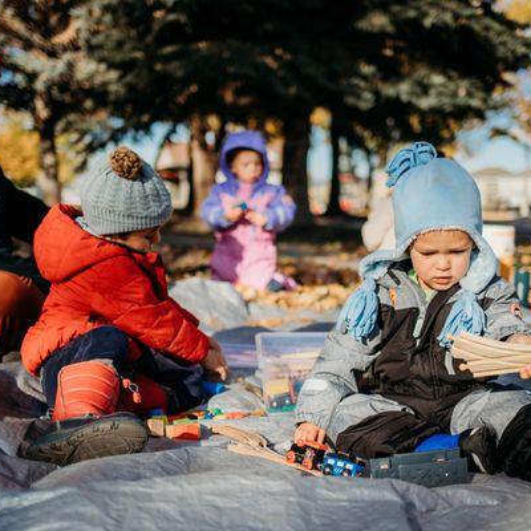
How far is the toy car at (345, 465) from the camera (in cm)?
209.4
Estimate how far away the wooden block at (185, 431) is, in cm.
251.4
